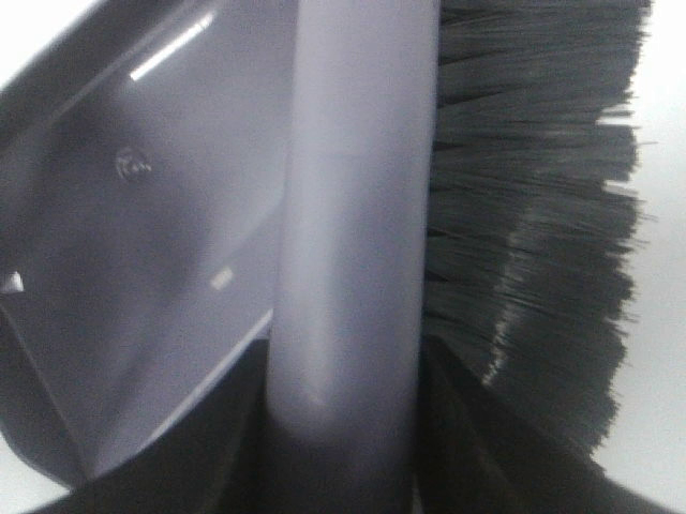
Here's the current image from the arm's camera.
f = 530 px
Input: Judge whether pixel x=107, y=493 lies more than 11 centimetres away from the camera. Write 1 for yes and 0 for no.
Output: 0
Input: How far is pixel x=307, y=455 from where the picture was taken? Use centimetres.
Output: 9 centimetres, roughly.
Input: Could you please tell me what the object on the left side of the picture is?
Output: A grey dustpan
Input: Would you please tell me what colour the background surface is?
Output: White or very pale grey
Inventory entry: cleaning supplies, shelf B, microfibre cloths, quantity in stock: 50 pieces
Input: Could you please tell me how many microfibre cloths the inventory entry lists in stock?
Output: 50 pieces
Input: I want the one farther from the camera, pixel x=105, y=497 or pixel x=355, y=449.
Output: Pixel x=355, y=449 is the farther one.
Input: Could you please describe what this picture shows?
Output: A close-up view of a grey brush with dark bristles and a grey dustpan on a pale surface, with dark, blurry gripper fingers at the bottom edge.
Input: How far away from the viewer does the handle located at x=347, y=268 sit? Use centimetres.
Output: Roughly 9 centimetres.
